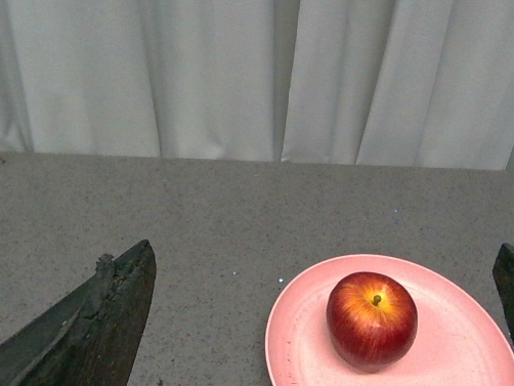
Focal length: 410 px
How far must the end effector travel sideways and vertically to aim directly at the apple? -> About 6.3 centimetres to the right and 20.2 centimetres down.
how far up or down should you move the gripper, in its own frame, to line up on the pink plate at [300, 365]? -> 26.2 centimetres down in the tool frame.
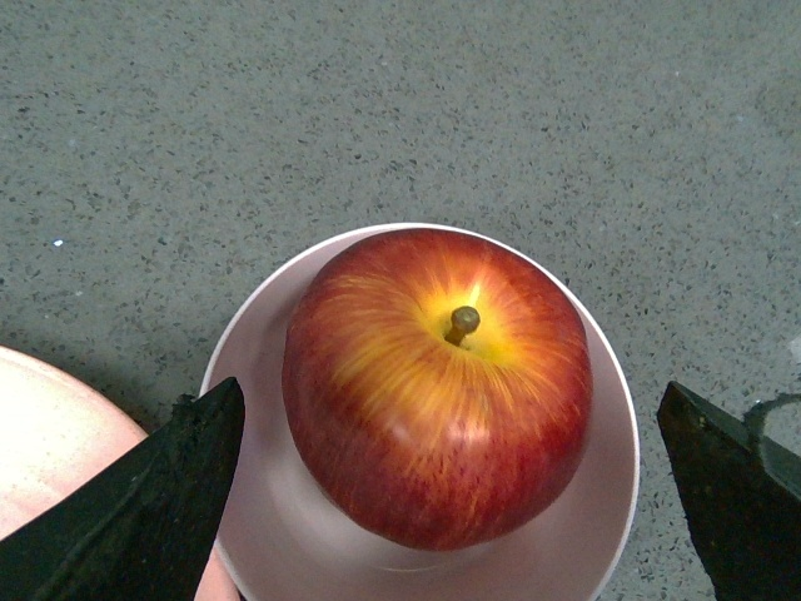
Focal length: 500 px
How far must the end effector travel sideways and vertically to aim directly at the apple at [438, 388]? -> About 0.3 centimetres to the left and 0.4 centimetres up.
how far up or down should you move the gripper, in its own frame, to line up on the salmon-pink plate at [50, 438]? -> 3.6 centimetres down in the tool frame.
